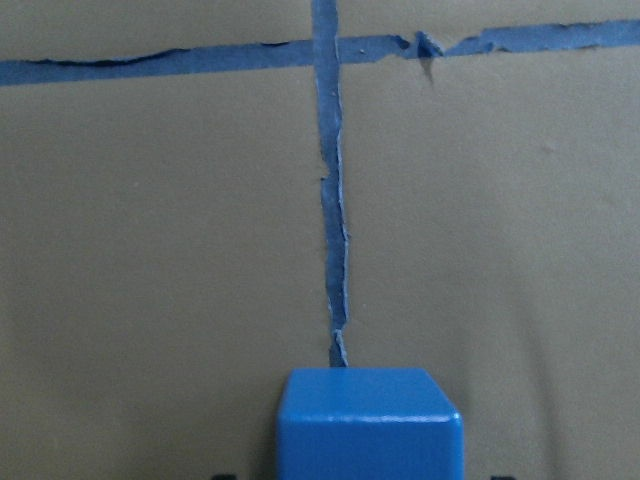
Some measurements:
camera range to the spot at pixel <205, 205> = 7.0 in
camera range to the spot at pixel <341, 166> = 6.9 in
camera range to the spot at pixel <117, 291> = 7.0 in
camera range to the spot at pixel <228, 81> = 7.0 in
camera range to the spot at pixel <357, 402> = 5.3 in
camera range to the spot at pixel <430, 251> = 6.9 in
